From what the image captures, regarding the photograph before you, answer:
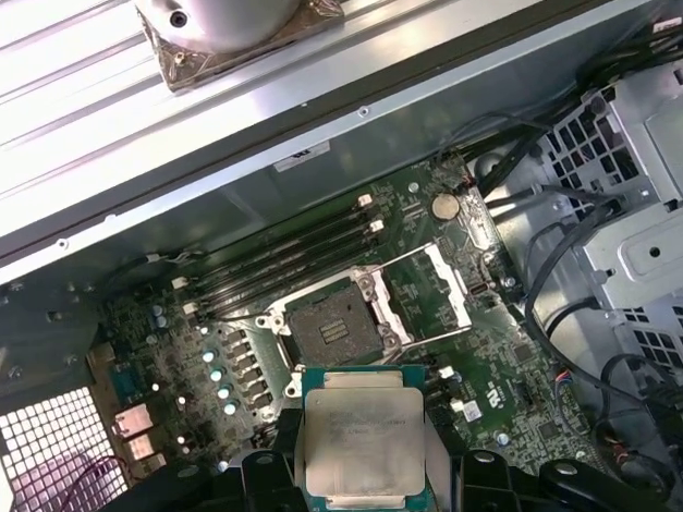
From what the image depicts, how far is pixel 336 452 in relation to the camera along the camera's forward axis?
0.153 metres

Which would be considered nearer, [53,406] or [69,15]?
[53,406]

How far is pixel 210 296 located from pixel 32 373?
12.0 cm

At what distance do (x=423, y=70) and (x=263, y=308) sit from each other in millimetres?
206

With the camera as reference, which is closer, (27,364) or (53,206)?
(27,364)

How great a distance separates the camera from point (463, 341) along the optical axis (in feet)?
1.049

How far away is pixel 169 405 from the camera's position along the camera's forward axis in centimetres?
31.8

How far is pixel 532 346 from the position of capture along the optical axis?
0.319 metres

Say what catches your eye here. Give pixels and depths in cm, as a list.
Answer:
- cpu cover [434, 294]: 32.3 cm

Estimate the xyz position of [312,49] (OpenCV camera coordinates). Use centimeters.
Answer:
(-2.5, -17.4, 36.4)

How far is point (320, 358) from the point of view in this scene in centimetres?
31.7

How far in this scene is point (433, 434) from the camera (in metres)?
0.138

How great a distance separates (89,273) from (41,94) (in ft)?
0.703

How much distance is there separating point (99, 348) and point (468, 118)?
0.294 metres

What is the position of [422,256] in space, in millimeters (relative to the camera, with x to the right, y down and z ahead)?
(61, 1, 326)

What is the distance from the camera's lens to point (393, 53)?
35.9 centimetres

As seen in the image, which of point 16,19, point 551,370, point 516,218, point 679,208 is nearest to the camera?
point 679,208

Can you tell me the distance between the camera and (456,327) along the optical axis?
12.61 inches
